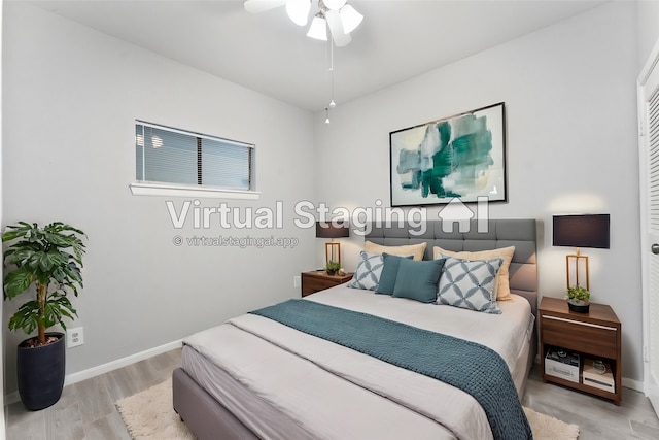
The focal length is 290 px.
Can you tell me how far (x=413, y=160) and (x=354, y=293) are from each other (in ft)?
5.25

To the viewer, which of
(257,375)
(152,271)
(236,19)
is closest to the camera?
(257,375)

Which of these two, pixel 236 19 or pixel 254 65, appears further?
pixel 254 65

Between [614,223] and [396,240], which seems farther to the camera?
[396,240]

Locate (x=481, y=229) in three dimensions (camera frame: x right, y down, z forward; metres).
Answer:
(1.44, 0.09, 2.77)

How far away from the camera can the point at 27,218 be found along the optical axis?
6.97 ft

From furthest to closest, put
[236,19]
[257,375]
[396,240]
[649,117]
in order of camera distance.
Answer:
[396,240], [236,19], [649,117], [257,375]

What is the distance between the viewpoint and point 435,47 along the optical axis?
2.72m

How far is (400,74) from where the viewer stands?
3211 millimetres

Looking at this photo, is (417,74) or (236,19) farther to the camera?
(417,74)

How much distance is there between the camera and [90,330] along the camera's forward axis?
239 cm

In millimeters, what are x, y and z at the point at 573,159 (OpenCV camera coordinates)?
(1957, -488, 2354)

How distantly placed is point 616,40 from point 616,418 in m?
2.62

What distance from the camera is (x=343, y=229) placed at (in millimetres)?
3645

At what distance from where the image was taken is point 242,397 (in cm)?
135

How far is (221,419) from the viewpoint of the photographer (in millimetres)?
1394

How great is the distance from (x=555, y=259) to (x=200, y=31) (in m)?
3.53

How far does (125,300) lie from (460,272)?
287cm

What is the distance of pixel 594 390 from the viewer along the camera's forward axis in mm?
2008

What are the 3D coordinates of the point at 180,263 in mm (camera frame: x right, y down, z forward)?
(-1507, 438, 2967)

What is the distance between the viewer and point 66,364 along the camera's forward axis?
229 cm

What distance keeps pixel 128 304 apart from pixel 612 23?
451 cm

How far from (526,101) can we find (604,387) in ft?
7.37
